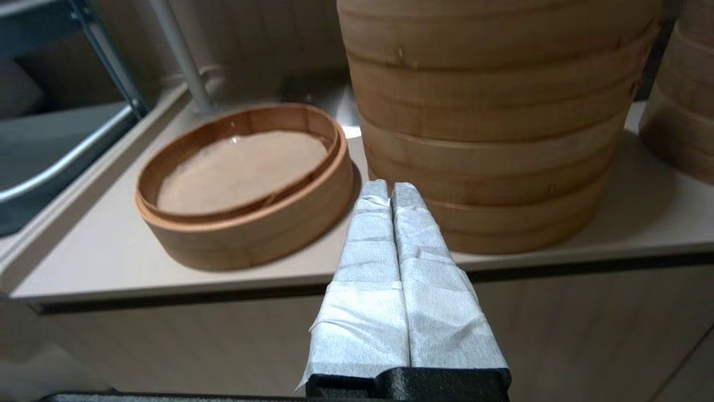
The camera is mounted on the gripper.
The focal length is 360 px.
Tell me the distance between the camera and the surface at column 273, row 252.
(A) 0.576 metres
(B) 0.393 metres
B
Which one is more distant from the lens: the surface at column 49, row 173 or the surface at column 268, row 82?
(A) the surface at column 49, row 173
(B) the surface at column 268, row 82
B
Roughly how much farther back than the surface at column 131, row 267 is the surface at column 64, row 92?
(A) 0.525 metres
(B) 0.131 metres
(C) 0.262 metres
A
From where this photo was taken, how far away is the surface at column 147, row 76?
(A) 0.668 metres
(B) 0.471 metres
(C) 0.949 metres
C
Not the pixel distance, the real one: how far is the surface at column 49, row 173 from the surface at column 268, row 82?
(A) 0.953 metres
(B) 0.462 metres
B
What's the distance to the surface at column 204, row 192 from the camera position?
(A) 0.227 metres
(B) 0.467 metres
(C) 0.111 metres
B
